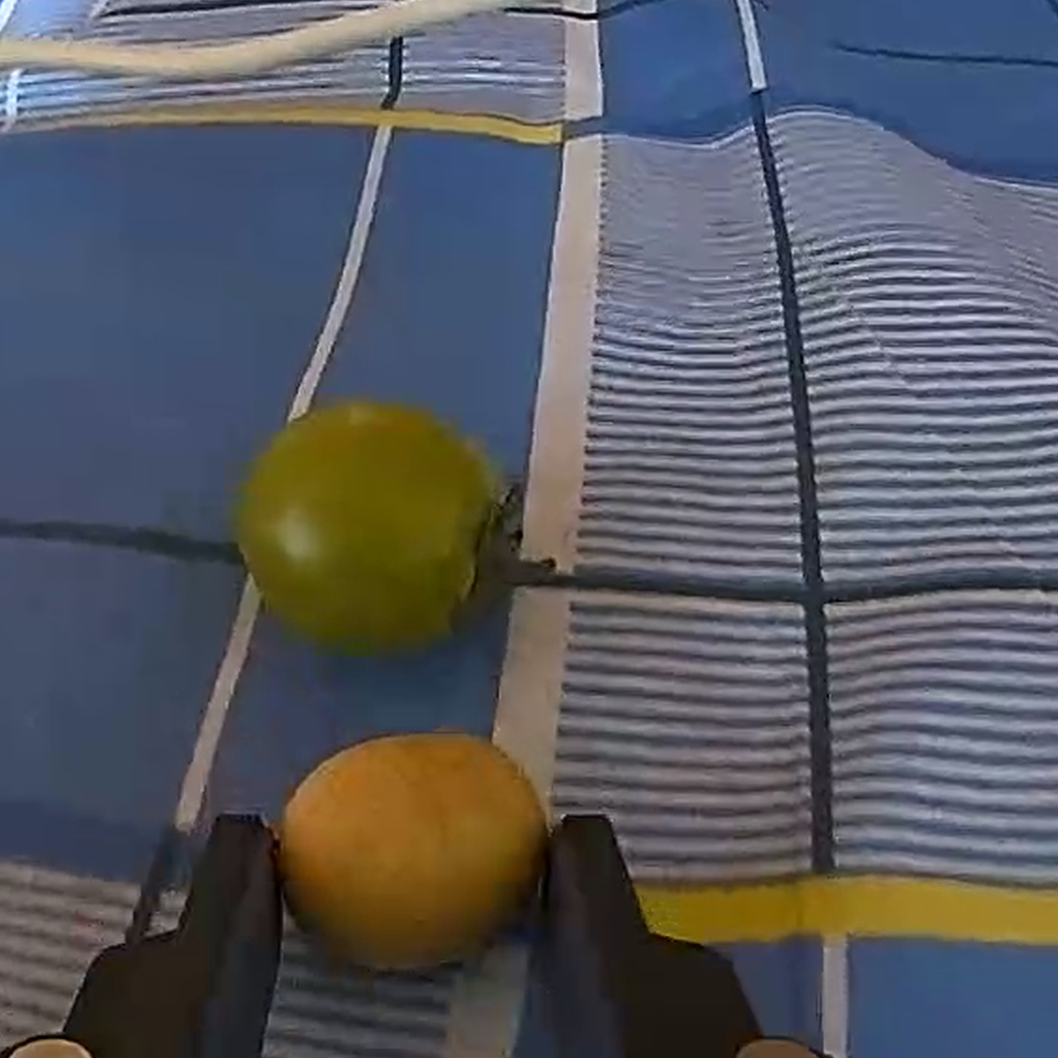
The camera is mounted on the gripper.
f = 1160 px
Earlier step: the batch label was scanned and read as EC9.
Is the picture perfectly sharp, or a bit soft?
A bit soft and slightly blurry

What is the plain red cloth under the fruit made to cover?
The cloth isn't plain red; it's mostly blue with stripes.

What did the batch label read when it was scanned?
The batch label read EC9.

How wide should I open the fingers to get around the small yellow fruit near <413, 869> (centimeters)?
The small yellow fruit near <413, 869>: about 2.8cm.

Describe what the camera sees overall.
Two dark gripper fingers sit on either side of a round orange-yellow fruit, with a round green fruit just beyond it. Both are over a blue cloth with striped grey panels and white, black and yellow lines. A pale cord-like strip crosses the upper left.

